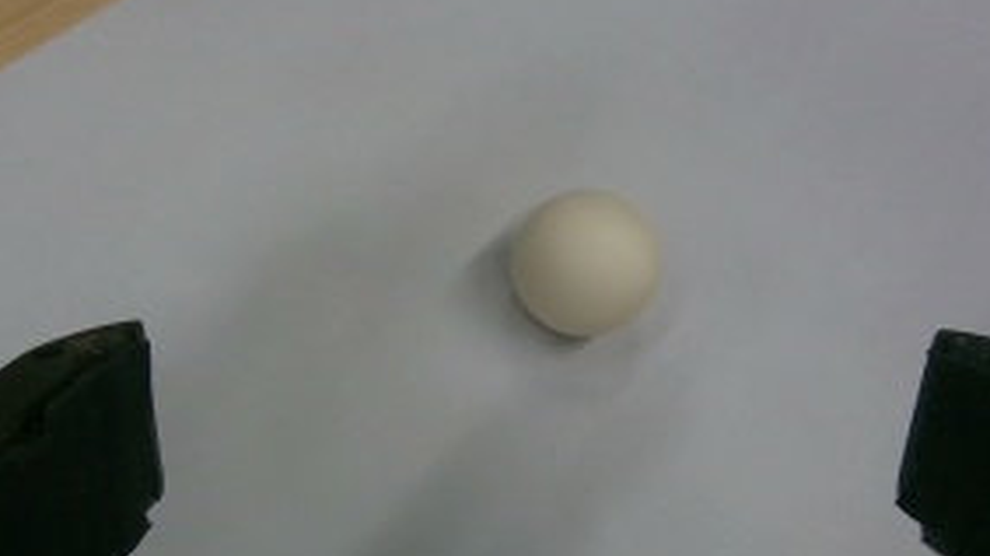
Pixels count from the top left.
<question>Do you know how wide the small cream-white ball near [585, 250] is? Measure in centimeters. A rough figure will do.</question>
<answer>Approximately 4 cm.</answer>
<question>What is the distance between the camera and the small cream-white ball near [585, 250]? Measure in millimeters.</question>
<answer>193 mm.</answer>
